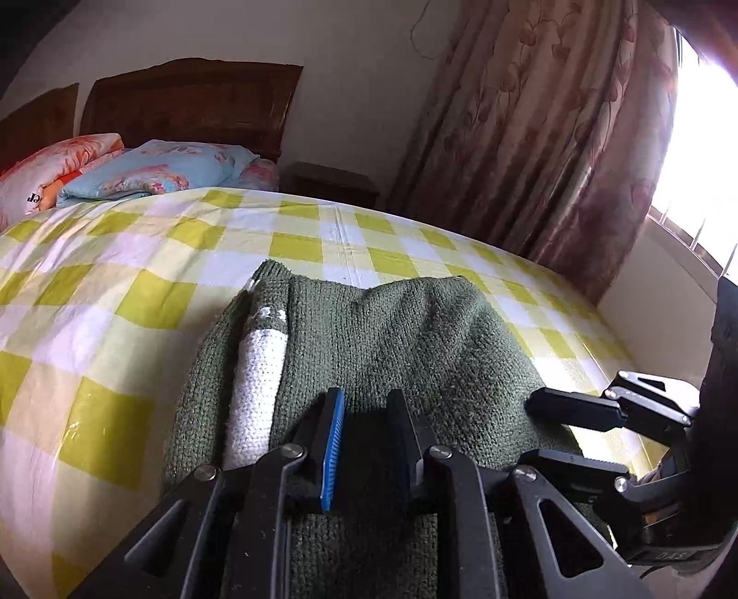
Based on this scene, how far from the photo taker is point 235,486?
0.215ft

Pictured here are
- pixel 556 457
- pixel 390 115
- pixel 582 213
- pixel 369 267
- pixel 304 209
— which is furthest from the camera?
pixel 390 115

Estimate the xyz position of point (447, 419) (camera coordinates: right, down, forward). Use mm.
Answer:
(38, 44, 118)

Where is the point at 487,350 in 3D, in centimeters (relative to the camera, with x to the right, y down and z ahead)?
(7.1, 1.7, 15.1)

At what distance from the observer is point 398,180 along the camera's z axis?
1.504 metres

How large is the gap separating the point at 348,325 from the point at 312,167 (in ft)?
5.145

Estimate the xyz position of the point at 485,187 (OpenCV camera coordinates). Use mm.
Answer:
(417, -458, 829)

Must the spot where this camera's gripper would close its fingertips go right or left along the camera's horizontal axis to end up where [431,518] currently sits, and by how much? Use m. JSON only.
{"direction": "right", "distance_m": 0.026}

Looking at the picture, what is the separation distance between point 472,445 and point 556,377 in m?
0.226

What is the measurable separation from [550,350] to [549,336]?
0.120ft

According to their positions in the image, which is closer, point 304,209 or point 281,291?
point 281,291

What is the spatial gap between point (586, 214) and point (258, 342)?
32.38 inches

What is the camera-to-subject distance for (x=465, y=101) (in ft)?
2.962

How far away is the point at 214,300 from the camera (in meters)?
0.196

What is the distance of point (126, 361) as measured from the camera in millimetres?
131

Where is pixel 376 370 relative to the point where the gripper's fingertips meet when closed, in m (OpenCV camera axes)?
(0.006, -0.010, 0.007)

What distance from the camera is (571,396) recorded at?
0.110 metres

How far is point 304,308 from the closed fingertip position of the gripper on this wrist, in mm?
54

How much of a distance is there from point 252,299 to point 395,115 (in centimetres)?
167.3

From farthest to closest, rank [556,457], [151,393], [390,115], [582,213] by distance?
[390,115] → [582,213] → [151,393] → [556,457]

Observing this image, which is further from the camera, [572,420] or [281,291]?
[281,291]

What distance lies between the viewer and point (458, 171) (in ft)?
3.237

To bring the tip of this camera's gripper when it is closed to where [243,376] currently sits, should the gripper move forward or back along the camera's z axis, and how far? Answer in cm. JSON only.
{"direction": "back", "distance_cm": 2.5}

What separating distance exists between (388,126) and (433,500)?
175.7 cm

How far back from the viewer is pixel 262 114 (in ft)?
3.708

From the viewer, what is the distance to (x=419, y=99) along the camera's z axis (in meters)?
1.238

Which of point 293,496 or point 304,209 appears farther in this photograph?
point 304,209
